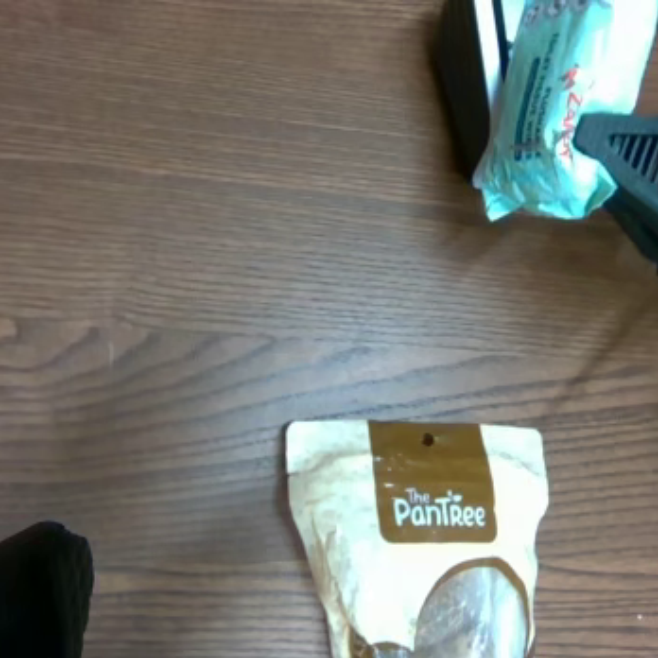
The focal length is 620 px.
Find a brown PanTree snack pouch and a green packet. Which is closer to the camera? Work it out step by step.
Brown PanTree snack pouch: at (416, 494), depth ≈ 31.5 cm
Green packet: at (585, 40), depth ≈ 27.1 cm
Depths: 27.1 < 31.5
Closer to the camera: green packet
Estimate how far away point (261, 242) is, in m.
0.351
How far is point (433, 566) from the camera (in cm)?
30.6
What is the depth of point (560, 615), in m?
0.354
